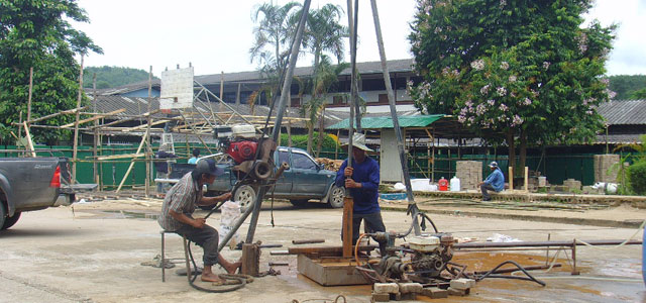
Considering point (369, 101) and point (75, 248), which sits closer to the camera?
point (75, 248)

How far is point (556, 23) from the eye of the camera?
2417cm

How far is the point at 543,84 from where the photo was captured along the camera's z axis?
23609 mm

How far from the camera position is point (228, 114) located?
21703 millimetres

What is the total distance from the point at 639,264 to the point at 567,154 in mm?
22099

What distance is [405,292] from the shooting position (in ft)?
20.4

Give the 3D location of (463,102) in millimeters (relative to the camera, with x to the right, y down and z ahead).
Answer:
(5552, -1930, 23859)

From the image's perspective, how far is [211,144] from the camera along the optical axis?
91.9 feet

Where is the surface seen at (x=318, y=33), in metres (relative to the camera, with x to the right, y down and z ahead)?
(-0.20, -5.06, 26.05)

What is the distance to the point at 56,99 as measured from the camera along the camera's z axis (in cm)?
2502

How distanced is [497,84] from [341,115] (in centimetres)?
1815

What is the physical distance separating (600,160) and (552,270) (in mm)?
19830

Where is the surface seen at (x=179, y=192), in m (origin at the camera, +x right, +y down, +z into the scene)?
(-1.62, 0.46, 6.83)

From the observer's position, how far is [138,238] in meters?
10.9

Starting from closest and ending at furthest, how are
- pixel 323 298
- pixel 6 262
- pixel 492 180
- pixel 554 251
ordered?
pixel 323 298 < pixel 6 262 < pixel 554 251 < pixel 492 180

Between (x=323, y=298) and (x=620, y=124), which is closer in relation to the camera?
(x=323, y=298)

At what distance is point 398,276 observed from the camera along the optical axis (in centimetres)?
662

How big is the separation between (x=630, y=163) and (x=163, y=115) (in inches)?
849

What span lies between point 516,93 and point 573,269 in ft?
53.0

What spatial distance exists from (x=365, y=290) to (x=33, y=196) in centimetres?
713

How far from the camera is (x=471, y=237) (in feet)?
36.5

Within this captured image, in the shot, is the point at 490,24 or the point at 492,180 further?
the point at 490,24

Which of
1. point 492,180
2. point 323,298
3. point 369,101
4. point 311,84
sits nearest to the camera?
point 323,298
